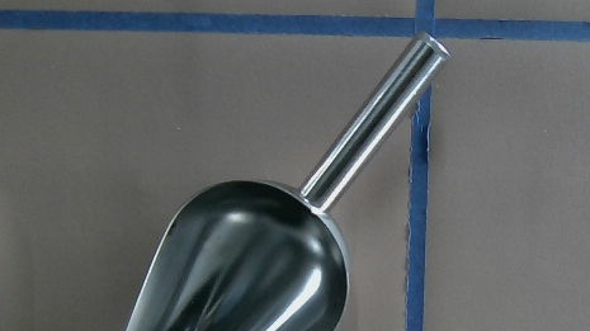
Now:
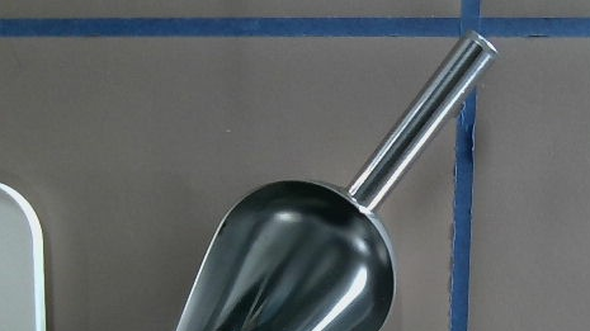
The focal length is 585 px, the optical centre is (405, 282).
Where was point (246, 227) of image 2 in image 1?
[196, 228]
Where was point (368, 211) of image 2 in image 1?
[321, 211]
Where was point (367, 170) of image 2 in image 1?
[319, 171]
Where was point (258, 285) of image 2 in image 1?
[210, 285]
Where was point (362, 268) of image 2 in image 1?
[316, 268]
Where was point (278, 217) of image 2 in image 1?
[229, 217]
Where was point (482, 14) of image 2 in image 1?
[437, 15]
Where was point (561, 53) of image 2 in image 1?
[514, 56]
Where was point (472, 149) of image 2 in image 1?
[427, 149]
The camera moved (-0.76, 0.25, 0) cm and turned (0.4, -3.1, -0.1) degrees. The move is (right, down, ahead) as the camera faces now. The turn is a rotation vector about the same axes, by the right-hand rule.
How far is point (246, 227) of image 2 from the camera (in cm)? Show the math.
Match in image 1: (196, 228)
Lens distortion: small
Corrected for the turn = (196, 228) rotated by (-0.4, 3.1, 0.1) degrees = (231, 233)
Parallax in x = 231 - 246 = -15 px
Pixels from centre = 231 - 405 = -174 px
Depth = (focal length * move right - pixels from centre * move ahead) / parallax = (585 * (-0.76) - (-174) * 0) / (-15) = (-444.6 - 0) / (-15) = -444.6 / (-15) = 29.6 cm
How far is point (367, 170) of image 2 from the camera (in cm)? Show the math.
Match in image 1: (319, 171)
Lens distortion: small
Corrected for the turn = (319, 171) rotated by (-0.4, 3.1, 0.1) degrees = (351, 176)
Parallax in x = 351 - 367 = -16 px
Pixels from centre = 351 - 405 = -54 px
Depth = (focal length * move right - pixels from centre * move ahead) / parallax = (585 * (-0.76) - (-54) * 0) / (-16) = (-444.6 - 0) / (-16) = -444.6 / (-16) = 27.8 cm
